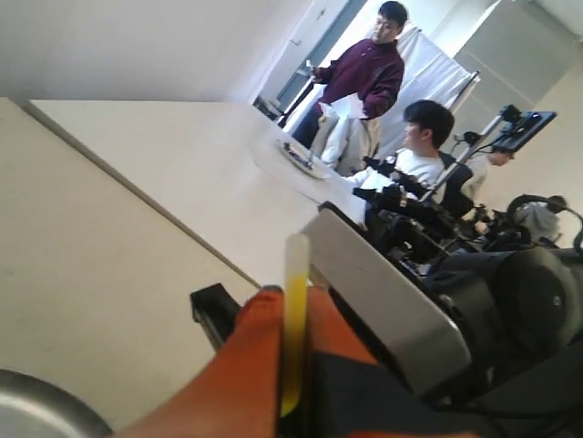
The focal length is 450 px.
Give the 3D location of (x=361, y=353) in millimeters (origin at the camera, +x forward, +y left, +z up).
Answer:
(84, -13, -29)

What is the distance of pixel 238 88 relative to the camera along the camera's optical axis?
187.8 centimetres

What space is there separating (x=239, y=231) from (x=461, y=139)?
1.031 m

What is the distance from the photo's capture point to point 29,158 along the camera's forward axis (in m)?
0.673

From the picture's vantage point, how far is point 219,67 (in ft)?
5.111

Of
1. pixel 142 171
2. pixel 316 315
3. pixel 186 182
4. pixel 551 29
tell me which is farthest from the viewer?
pixel 551 29

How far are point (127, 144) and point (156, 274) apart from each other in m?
0.365

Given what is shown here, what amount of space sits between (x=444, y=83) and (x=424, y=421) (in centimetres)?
392.1

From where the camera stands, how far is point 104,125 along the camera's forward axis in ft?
2.969

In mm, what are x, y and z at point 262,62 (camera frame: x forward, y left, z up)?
(1922, 117, 581)

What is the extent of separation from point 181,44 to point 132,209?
638 millimetres

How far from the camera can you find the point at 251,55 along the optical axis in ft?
5.724

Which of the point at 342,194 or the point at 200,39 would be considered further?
the point at 342,194

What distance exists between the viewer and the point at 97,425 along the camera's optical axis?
0.394m

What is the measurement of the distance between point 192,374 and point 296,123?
2.577 meters

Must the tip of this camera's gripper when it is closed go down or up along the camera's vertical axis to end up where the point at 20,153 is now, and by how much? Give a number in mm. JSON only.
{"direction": "up", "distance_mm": 98}

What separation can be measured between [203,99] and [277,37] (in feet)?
1.528

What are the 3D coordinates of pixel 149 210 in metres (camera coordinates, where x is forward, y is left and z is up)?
(0.775, 0.242, -0.020)

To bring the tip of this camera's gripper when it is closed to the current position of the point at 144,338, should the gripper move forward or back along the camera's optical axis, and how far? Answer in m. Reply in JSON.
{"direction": "forward", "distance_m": 0.412}

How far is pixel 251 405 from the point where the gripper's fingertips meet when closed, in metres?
0.054

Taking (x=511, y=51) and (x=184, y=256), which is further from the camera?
(x=511, y=51)

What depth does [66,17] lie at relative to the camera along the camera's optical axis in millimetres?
809

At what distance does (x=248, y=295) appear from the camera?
76.0 centimetres

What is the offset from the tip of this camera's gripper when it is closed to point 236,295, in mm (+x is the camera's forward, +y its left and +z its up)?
(616, 90, -126)

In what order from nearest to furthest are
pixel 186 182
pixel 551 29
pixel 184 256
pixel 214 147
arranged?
pixel 184 256, pixel 186 182, pixel 214 147, pixel 551 29

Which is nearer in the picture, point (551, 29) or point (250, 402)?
point (250, 402)

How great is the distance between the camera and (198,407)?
0.213ft
